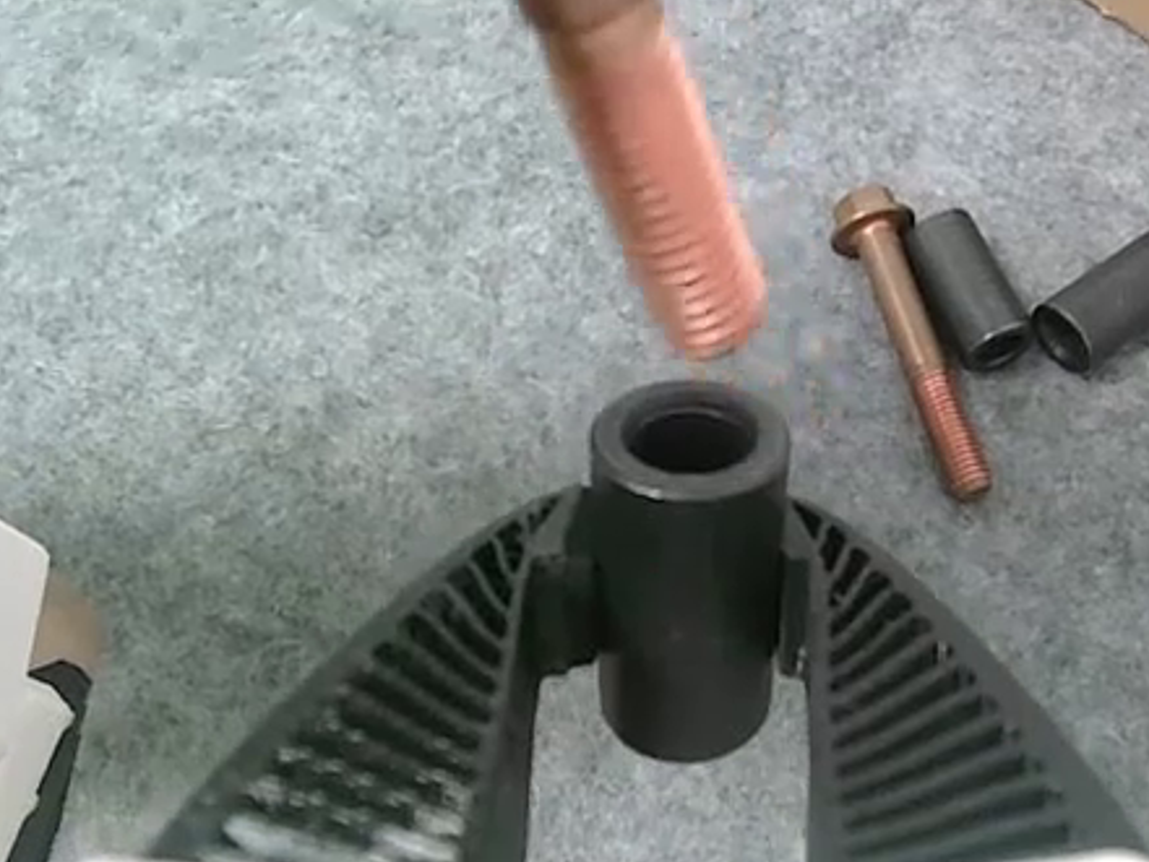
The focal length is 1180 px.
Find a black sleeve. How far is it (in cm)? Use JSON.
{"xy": [689, 566], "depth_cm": 11.3}
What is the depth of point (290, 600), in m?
0.24
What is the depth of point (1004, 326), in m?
0.25
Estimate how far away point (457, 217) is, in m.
0.29
